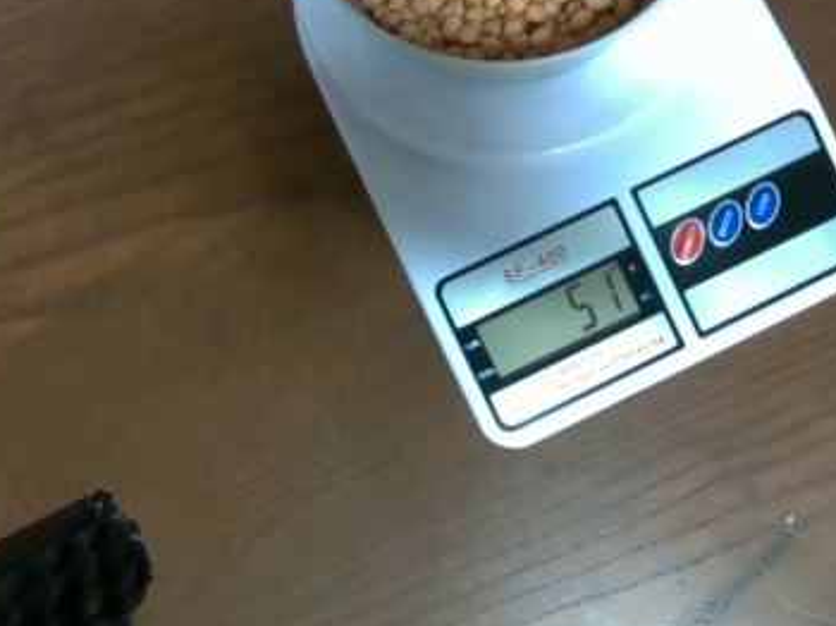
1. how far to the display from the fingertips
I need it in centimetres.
Roughly 16.9cm.
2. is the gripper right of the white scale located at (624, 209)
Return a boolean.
False
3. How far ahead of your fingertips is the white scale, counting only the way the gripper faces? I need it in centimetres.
17.4cm.
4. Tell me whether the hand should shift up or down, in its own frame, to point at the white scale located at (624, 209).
Down.
